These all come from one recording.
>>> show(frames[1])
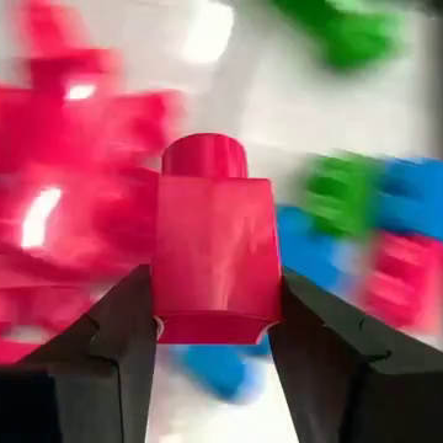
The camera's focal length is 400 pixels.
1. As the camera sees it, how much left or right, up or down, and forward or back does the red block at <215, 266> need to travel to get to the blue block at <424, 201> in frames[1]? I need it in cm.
17.1 cm to the right, 2.4 cm up and 18.7 cm forward
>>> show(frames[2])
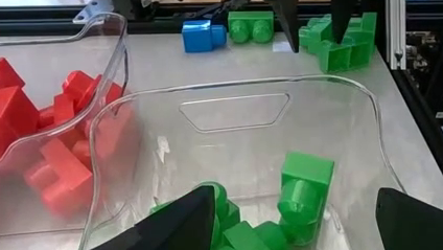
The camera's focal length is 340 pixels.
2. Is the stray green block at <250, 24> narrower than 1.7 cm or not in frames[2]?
No
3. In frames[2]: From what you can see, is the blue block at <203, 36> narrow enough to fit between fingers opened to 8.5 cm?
Yes
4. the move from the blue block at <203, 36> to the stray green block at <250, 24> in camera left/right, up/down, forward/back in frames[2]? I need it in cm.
6.2 cm to the right, 2.2 cm up and 1.8 cm forward
